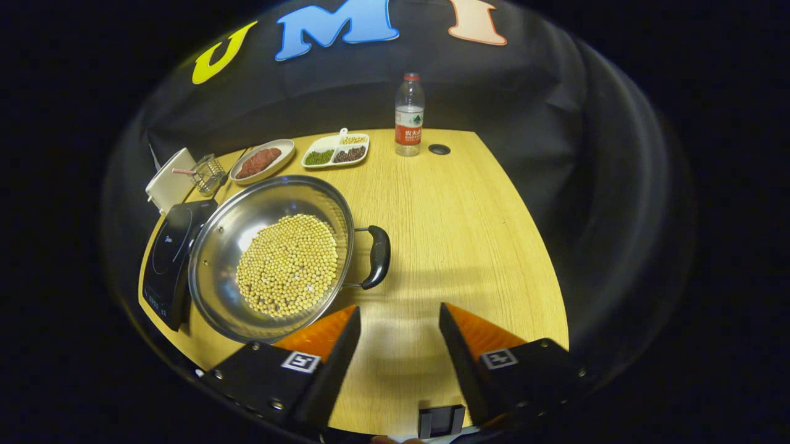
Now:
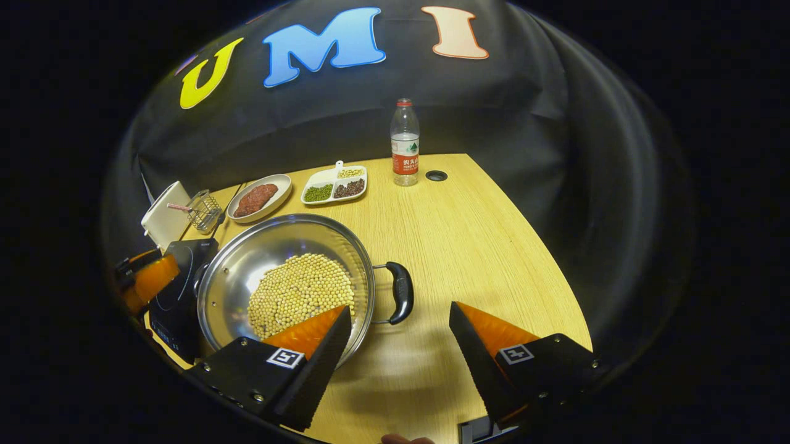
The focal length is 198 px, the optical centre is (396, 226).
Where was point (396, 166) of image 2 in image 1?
[398, 136]
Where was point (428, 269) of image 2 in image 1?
[414, 239]
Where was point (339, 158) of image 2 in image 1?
[343, 126]
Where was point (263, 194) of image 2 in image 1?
[266, 157]
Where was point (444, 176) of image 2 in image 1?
[447, 151]
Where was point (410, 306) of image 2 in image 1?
[385, 271]
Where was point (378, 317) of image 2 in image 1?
[353, 280]
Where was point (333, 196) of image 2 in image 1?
[333, 160]
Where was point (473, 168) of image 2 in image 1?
[478, 146]
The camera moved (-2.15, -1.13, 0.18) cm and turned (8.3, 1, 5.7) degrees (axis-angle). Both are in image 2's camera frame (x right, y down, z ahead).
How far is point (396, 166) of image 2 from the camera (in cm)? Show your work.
Same point in image 1: (398, 136)
Lens distortion: too large to triangulate
Estimated depth ≈ 42.1 cm
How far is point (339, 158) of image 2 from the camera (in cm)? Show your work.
Same point in image 1: (343, 126)
Lens distortion: too large to triangulate
Estimated depth ≈ 55.8 cm
